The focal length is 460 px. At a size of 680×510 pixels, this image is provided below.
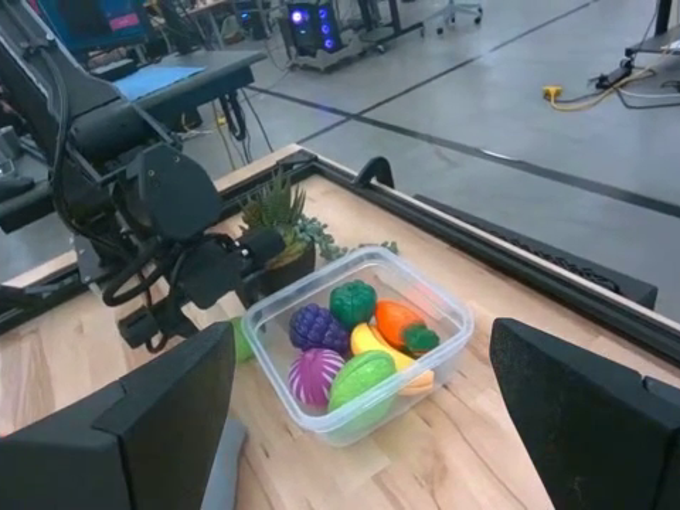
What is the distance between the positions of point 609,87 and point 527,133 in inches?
28.93

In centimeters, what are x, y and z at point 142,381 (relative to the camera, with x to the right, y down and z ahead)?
(-3.2, 2.0, 7.2)

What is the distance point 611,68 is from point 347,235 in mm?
3318

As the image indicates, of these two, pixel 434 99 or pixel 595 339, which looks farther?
pixel 434 99

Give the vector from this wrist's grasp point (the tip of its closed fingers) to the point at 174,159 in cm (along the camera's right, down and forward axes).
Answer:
(-13.6, -9.4, 24.7)

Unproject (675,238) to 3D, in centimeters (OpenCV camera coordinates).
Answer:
(123.8, -6.0, 174.3)

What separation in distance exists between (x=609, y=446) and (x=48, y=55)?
0.493m

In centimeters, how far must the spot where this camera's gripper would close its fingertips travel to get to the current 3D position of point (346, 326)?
35.3

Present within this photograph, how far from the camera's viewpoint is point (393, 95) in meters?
3.789

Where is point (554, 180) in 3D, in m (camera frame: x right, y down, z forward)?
(1.030, -0.358, 2.254)

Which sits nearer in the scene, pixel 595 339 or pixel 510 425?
pixel 510 425

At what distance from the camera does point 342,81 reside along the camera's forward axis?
4.475 metres

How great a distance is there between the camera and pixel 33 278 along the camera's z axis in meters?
0.748

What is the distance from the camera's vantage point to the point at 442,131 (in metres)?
3.017

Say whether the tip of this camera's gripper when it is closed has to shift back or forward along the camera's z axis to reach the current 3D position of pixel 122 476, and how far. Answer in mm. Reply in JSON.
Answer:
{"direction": "back", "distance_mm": 52}

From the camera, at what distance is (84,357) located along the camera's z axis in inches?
22.36

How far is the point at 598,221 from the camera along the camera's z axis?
192.9 cm

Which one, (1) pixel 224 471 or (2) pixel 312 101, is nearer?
(1) pixel 224 471

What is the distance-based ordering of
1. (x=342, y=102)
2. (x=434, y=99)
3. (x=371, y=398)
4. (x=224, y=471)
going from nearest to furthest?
(x=371, y=398) → (x=224, y=471) → (x=434, y=99) → (x=342, y=102)

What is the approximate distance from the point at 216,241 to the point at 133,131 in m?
0.121

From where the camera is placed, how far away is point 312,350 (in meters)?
0.430

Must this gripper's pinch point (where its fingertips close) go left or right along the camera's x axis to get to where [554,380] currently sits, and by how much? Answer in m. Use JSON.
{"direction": "right", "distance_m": 0.032}

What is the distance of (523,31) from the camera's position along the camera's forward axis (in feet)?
14.122

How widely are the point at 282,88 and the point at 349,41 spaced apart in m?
0.857

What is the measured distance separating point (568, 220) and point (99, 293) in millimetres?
1868

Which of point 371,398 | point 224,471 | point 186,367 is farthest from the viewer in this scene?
point 224,471

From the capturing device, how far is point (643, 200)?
1968 millimetres
